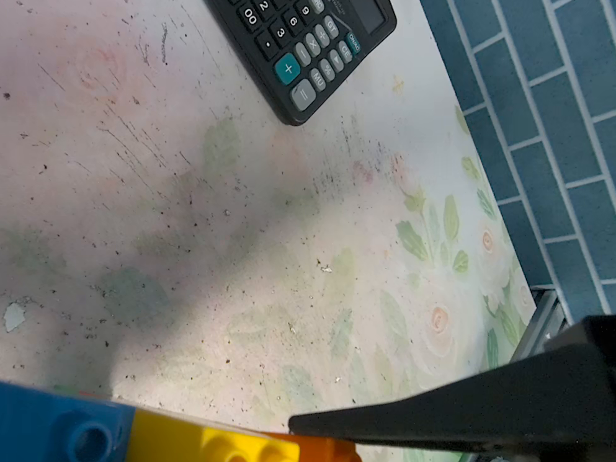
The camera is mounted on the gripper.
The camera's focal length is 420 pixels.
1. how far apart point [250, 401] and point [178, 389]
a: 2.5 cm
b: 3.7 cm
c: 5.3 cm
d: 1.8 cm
c
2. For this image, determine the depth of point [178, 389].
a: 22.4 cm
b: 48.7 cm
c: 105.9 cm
a
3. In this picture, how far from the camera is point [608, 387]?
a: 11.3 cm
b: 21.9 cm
a
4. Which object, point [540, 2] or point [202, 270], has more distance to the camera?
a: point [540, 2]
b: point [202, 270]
a
